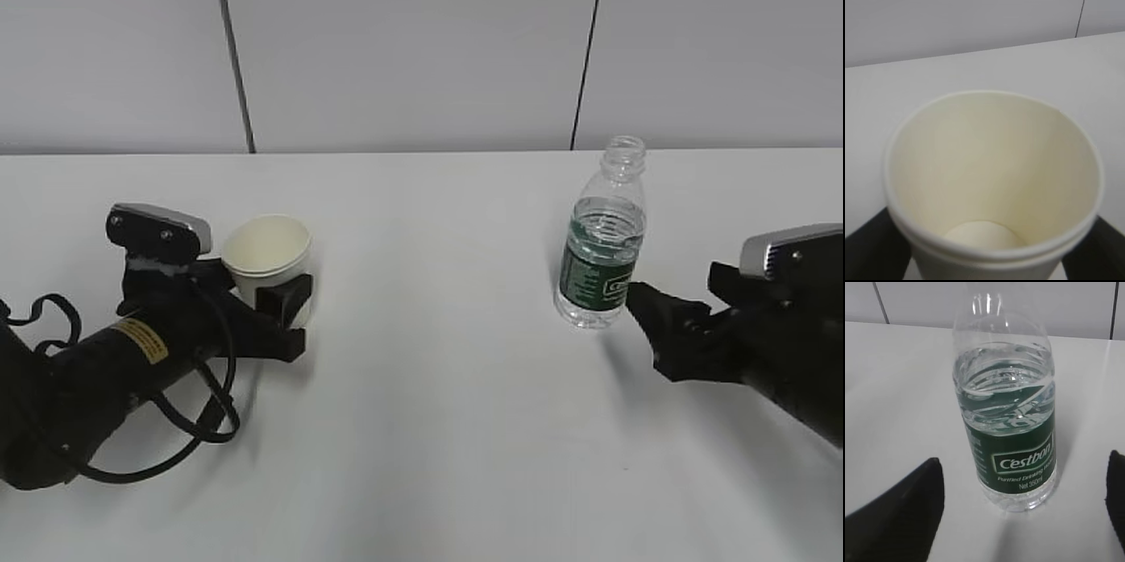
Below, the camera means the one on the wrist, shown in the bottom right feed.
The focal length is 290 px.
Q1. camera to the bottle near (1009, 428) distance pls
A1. Estimated at 6.4 inches.

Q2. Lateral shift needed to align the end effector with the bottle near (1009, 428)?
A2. It's 0.3 inches left.

